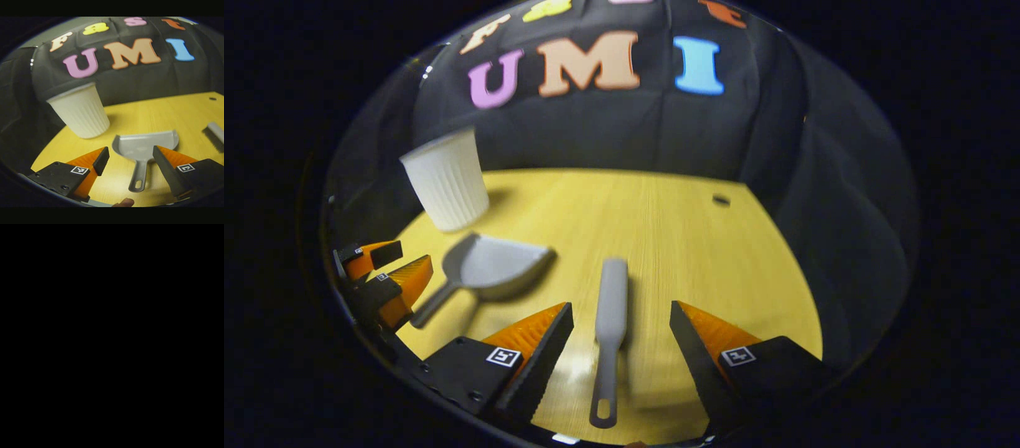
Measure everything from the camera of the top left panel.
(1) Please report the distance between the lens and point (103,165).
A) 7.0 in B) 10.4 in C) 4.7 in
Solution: C
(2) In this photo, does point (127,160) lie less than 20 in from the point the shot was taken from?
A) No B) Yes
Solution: B
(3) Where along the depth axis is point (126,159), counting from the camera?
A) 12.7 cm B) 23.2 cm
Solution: B
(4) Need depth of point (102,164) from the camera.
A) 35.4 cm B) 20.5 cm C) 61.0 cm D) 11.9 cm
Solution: D
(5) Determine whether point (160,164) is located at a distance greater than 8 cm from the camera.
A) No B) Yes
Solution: B
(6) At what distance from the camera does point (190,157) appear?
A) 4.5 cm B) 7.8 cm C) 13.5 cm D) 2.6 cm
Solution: B
